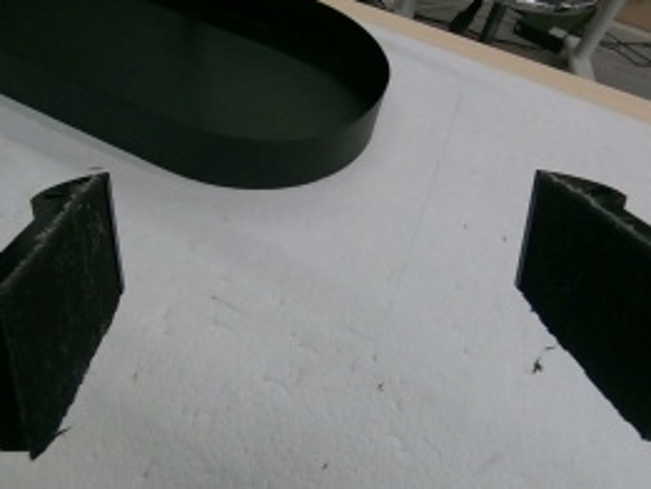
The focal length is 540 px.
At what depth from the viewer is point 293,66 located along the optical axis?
0.332 meters

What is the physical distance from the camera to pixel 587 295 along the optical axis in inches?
3.80

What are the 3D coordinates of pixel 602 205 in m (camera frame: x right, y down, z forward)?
(0.046, -0.006, 0.094)

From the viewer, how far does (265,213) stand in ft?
0.806

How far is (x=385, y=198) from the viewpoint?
0.269 m

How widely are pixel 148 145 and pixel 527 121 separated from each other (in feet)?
0.758

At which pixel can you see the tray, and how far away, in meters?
(123, 48), 0.311 meters

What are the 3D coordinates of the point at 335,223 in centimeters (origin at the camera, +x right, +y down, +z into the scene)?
(0.4, -1.0, 25.1)

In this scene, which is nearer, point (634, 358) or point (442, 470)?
point (634, 358)

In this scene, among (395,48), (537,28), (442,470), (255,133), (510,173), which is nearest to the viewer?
(442,470)

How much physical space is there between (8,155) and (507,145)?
26.5cm

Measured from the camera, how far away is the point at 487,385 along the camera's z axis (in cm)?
21.0

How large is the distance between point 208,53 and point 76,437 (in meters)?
0.240

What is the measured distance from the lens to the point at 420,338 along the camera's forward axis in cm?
21.8

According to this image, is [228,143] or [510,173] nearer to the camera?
[228,143]

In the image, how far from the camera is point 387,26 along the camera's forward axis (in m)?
0.424

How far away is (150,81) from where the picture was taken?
0.295 metres

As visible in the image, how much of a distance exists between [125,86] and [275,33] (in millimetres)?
110
